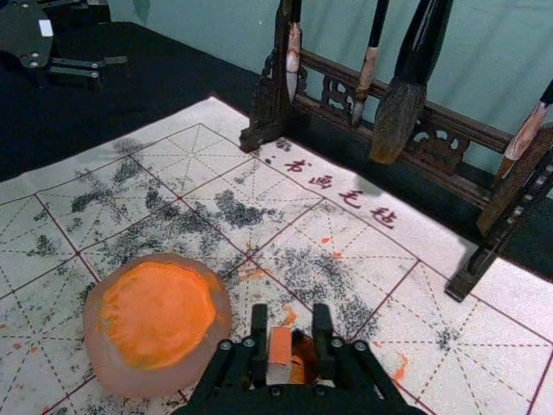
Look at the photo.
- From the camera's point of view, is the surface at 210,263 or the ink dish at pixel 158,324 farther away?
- the surface at 210,263
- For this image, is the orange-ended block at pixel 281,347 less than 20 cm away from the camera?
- yes
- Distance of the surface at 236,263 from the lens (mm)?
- 275 mm
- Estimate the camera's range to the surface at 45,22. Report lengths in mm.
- 281 mm
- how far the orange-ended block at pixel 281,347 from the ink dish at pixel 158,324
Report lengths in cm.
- 11.0 cm
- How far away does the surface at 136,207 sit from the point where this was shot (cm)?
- 31.8 cm
